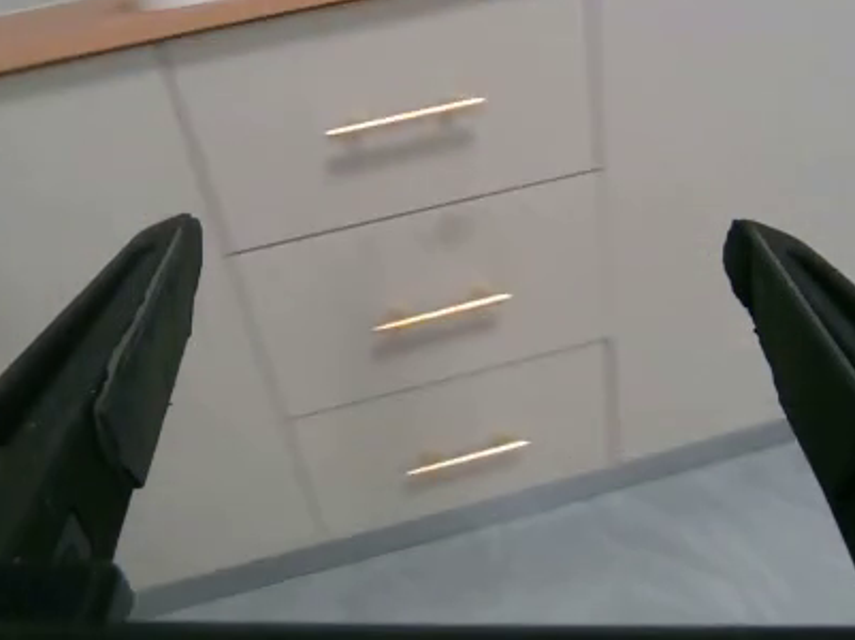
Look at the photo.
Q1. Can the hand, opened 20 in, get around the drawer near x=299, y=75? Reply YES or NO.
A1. YES

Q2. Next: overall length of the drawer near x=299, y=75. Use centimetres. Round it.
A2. 38 cm

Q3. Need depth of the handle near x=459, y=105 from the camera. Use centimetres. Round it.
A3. 67 cm

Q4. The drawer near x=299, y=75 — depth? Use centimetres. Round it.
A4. 63 cm

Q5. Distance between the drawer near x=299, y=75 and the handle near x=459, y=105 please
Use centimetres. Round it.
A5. 15 cm

